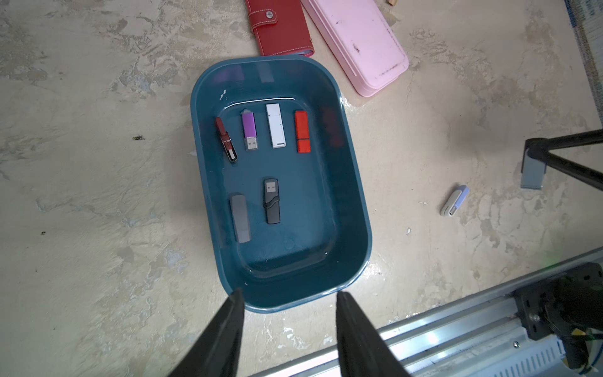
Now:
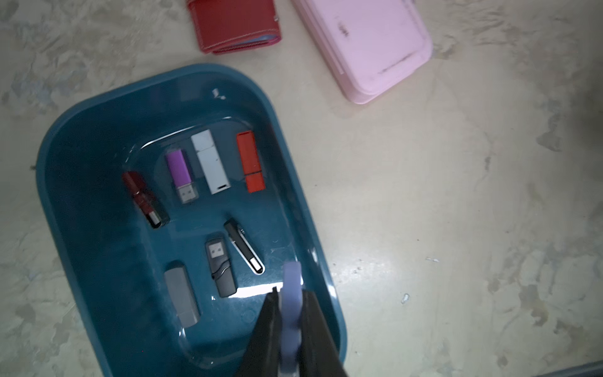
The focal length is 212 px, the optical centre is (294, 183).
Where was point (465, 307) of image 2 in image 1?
[448, 236]
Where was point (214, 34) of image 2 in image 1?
[271, 48]
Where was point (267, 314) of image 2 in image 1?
on the gripper
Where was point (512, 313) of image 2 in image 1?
[477, 239]
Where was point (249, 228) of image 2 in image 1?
[295, 178]
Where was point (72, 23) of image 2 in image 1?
[166, 37]
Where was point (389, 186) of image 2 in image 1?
[389, 152]
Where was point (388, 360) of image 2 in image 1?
[401, 278]
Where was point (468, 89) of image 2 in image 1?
[431, 90]
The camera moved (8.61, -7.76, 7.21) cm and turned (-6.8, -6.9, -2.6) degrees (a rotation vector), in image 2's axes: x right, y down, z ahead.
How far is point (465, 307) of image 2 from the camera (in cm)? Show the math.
Match in image 1: (448, 236)
Lens distortion: small, but non-square pixels can throw off triangulation
Depth by eye ≈ 23.4 cm
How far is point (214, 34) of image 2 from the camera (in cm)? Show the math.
Match in image 1: (271, 48)
Lens distortion: small, but non-square pixels can throw off triangulation
Depth by eye ≈ 19.3 cm
